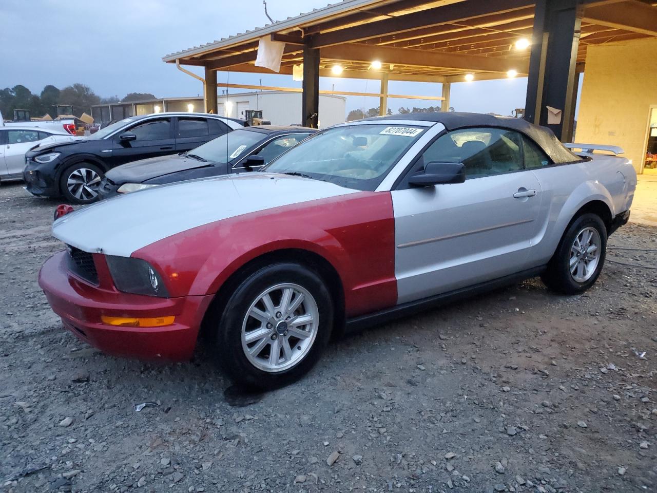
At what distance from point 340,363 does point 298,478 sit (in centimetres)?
108

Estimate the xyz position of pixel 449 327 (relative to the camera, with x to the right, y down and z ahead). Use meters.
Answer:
(0.91, 0.61, 3.88)

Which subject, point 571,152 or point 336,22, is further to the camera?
point 336,22

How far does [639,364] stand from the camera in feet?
10.9

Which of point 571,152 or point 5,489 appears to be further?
point 571,152

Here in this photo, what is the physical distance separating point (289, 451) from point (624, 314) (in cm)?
310

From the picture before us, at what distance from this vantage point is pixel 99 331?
8.59 ft

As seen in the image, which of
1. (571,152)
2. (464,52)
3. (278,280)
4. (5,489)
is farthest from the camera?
(464,52)

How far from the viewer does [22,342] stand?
3.59 metres

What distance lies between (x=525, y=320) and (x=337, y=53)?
419 inches

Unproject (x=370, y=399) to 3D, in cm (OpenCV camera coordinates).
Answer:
(24, 86, 291)

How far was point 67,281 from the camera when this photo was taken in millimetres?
2908

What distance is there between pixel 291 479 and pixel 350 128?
274cm

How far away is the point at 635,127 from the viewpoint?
13336 mm

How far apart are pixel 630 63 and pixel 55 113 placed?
54.1 meters

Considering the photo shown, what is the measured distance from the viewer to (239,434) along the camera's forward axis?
2596mm

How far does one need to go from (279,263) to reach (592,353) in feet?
7.31

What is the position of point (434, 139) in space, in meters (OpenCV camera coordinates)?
(0.73, -0.73, 3.54)

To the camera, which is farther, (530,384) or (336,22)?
(336,22)

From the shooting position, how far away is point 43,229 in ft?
23.5

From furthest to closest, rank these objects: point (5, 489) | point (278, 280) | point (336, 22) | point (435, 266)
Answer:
1. point (336, 22)
2. point (435, 266)
3. point (278, 280)
4. point (5, 489)

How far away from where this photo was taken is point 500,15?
28.5 ft

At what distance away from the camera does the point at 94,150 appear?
900 cm
